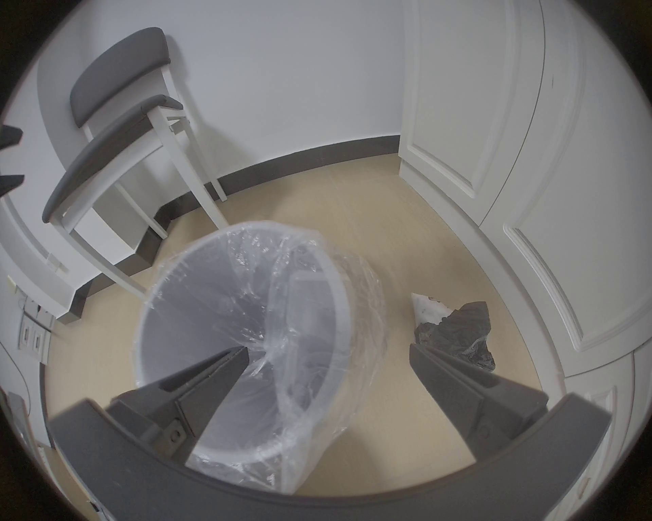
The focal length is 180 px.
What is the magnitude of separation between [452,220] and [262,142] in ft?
2.39

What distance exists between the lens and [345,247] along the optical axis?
1.524ft

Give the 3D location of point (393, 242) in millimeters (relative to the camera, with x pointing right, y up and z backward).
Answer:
(183, 52, -455)

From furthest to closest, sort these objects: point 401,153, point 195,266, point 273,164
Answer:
point 273,164, point 401,153, point 195,266

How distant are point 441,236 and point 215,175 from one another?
2.852 feet

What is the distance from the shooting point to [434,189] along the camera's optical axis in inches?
18.37

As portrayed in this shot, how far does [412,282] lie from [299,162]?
0.65m

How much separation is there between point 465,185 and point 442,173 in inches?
3.17

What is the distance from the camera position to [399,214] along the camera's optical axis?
1.681 ft

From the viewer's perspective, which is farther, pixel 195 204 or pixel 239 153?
pixel 195 204

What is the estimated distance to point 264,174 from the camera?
69.5 cm

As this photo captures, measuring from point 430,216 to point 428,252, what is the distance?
0.15 m

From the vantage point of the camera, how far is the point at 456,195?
1.235 feet

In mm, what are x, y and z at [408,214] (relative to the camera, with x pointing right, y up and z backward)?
(258, 148, -509)

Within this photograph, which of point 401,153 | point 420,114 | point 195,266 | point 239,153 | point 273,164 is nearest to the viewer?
point 195,266

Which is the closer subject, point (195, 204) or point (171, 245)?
point (171, 245)

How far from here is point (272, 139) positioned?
0.59 metres

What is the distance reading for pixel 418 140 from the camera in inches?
17.04

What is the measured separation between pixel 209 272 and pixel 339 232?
14.31 inches

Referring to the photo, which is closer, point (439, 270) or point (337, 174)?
point (439, 270)

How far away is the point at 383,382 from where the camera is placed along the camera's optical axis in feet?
0.91

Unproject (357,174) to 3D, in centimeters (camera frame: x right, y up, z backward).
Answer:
(13.0, 35.8, -67.0)

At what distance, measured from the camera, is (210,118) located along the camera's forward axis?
45.1 cm
